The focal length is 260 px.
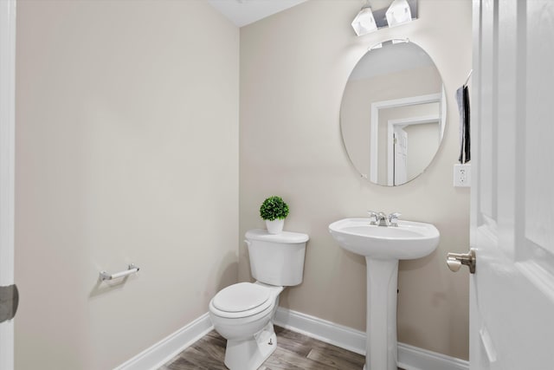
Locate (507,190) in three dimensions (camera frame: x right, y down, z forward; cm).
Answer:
(36, 1, 40)

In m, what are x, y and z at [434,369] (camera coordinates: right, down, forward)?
(0.96, 1.12, 1.58)

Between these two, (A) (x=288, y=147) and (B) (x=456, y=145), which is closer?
(B) (x=456, y=145)

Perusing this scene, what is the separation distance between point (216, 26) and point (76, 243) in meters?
1.85

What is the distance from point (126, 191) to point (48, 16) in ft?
2.90

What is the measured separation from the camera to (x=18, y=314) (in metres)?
1.11

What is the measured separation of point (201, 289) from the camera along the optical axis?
198 cm

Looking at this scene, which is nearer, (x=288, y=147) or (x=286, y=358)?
(x=286, y=358)

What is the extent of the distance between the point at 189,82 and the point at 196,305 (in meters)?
1.63

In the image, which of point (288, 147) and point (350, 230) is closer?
point (350, 230)

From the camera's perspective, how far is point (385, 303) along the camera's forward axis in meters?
1.50

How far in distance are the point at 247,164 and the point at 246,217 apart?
1.57ft

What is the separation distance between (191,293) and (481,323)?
1.78m

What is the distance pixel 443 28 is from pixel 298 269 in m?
1.83

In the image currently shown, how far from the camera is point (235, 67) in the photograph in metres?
2.33

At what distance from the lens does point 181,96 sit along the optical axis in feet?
5.98

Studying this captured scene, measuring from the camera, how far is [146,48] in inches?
63.2

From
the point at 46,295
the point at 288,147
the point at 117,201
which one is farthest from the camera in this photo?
the point at 288,147

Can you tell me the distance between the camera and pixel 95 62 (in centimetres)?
136

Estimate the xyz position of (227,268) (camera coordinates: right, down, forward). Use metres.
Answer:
(-0.43, 0.71, 2.24)

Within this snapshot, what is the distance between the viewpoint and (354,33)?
184 cm

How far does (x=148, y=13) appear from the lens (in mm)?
1611

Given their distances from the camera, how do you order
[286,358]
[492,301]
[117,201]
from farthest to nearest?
1. [286,358]
2. [117,201]
3. [492,301]
